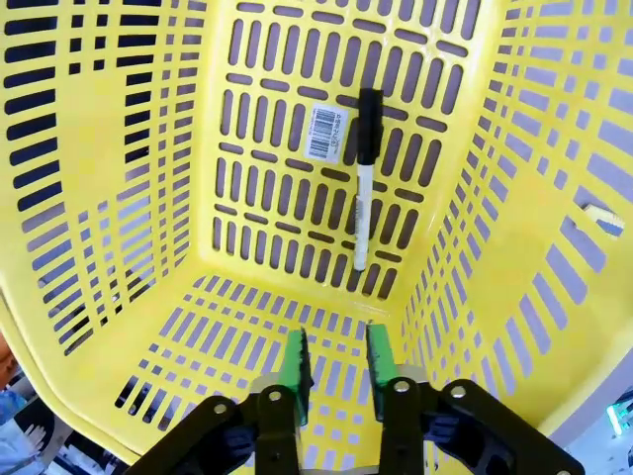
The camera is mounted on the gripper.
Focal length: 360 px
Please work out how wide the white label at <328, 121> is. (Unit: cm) About 2.5 cm across.
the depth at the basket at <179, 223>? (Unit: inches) Roughly 10.7 in.
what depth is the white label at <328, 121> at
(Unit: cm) Looks like 23.6 cm.
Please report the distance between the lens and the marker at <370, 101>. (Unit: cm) 21.1 cm, roughly.
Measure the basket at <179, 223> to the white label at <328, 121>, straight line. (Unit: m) 0.140 m
